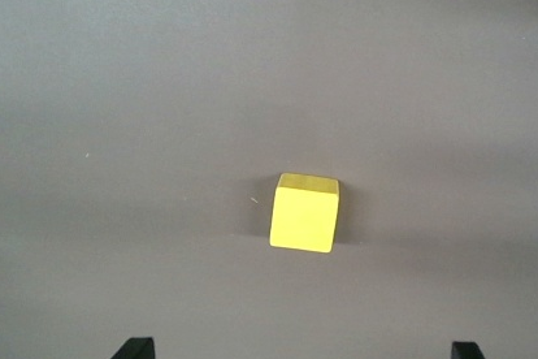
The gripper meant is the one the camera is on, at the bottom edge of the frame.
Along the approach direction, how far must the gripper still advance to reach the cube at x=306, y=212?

About 23.1 centimetres.

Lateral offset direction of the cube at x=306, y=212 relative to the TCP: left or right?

Left.

